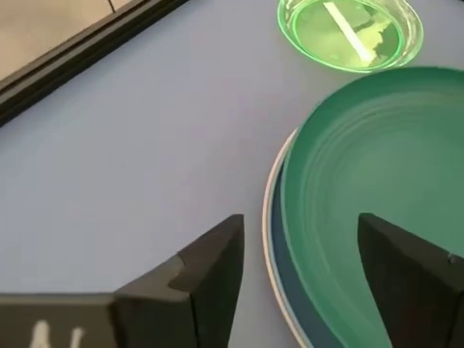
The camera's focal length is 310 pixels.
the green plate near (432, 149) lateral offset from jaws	right: 12.4 cm
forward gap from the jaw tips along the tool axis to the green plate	15.5 cm
